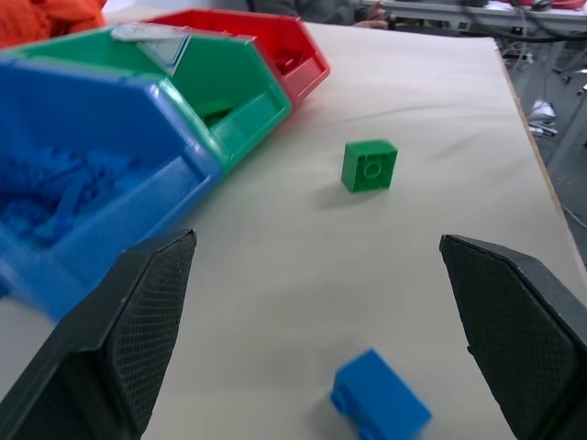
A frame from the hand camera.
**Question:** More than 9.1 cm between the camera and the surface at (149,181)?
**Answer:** yes

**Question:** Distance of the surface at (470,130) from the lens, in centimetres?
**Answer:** 35.1 cm

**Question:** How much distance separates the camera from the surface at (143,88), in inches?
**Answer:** 7.8 in

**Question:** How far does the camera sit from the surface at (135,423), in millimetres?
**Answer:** 65 mm

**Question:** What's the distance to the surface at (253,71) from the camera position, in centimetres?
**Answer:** 29.5 cm

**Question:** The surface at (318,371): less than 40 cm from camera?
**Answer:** yes

